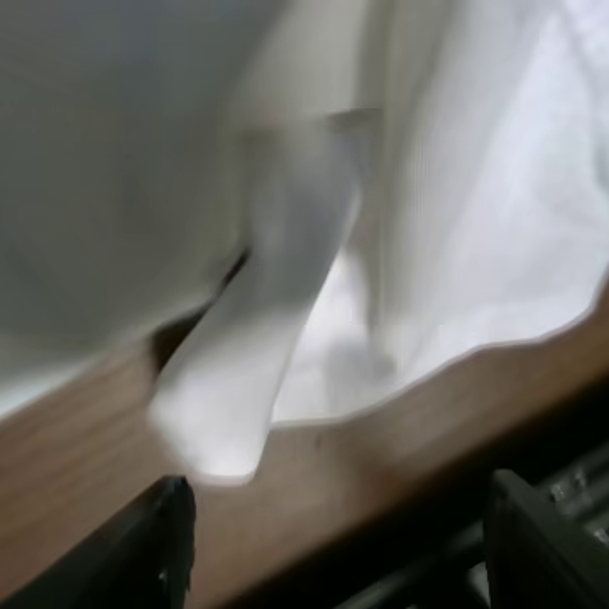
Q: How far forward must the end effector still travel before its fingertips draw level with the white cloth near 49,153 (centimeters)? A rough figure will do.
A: 5 cm
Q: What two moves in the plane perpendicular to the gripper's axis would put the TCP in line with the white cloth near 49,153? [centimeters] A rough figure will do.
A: 6 cm to the left, 5 cm up
